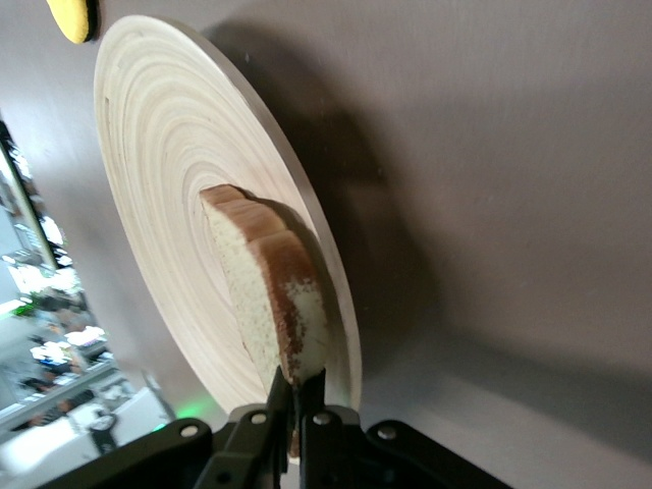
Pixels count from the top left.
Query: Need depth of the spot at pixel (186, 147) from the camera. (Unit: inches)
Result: 10.3
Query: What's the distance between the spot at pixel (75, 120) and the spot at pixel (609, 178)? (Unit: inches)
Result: 24.5
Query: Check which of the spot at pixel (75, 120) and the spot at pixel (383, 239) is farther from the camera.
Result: spot at pixel (75, 120)
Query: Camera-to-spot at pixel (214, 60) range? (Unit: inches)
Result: 6.2
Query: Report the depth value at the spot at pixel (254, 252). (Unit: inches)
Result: 6.0
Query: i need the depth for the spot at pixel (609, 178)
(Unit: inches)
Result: 4.4
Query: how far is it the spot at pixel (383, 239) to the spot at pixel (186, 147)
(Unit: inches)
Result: 6.1
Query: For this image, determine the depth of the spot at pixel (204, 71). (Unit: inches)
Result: 7.0
